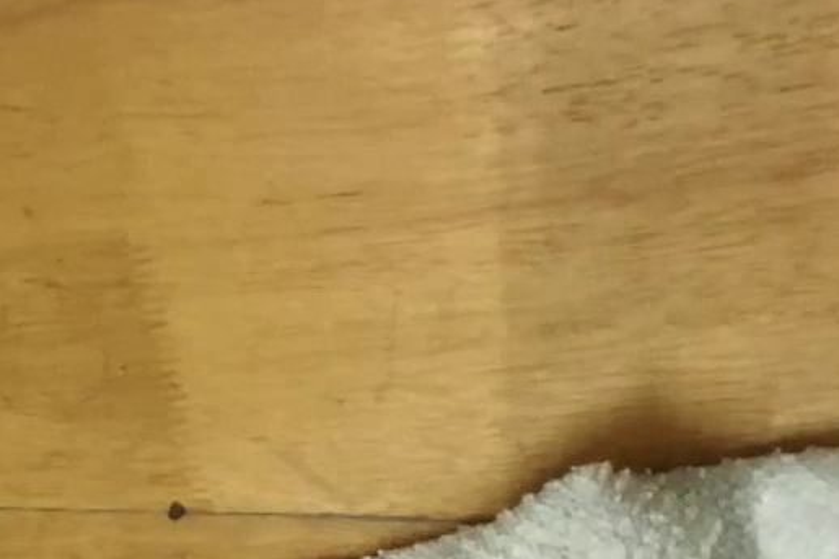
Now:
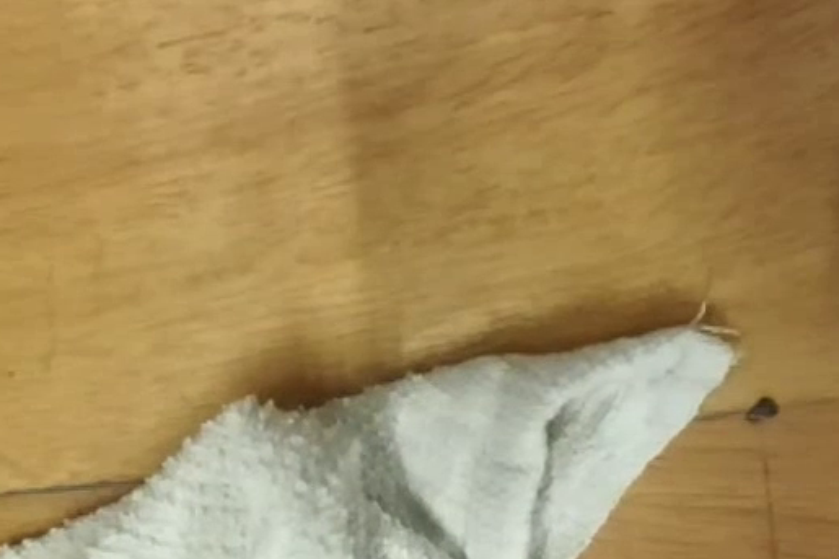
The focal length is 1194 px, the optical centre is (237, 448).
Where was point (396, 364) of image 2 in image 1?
[761, 437]
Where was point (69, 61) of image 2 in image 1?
[445, 100]
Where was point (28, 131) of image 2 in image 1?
[392, 167]
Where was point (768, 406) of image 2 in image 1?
out of view
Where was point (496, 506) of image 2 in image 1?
out of view
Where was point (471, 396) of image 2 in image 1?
out of view
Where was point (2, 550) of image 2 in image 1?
out of view
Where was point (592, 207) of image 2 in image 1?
out of view
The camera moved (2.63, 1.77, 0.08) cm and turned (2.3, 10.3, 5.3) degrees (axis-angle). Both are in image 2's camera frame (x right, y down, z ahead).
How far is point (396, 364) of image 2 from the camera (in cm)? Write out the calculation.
Same point in image 1: (761, 437)
Lens distortion: small
With the camera's turn undone = (761, 437) rotated by (-2.3, -10.3, -5.3) degrees = (521, 448)
Parallax in x = 521 − 396 = 125 px
Pixels from centre = 521 − 237 = 284 px
Depth = (focal length × move right − pixels from centre × move ahead) / parallax = (1194 × 2.63 − 284 × 0.08) / 125 = (3140.22 − 22.72) / 125 = 3117.5 / 125 = 24.9 cm
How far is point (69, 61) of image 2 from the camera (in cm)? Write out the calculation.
Same point in image 1: (445, 100)
Lens distortion: small
With the camera's turn undone = (445, 100) rotated by (-2.3, -10.3, -5.3) degrees = (198, 148)
Parallax in x = 198 − 69 = 129 px
Pixels from centre = 198 − 237 = -39 px
Depth = (focal length × move right − pixels from centre × move ahead) / parallax = (1194 × 2.63 − (-39) × 0.08) / 129 = (3140.22 − (-3.12)) / 129 = 3143.34 / 129 = 24.4 cm
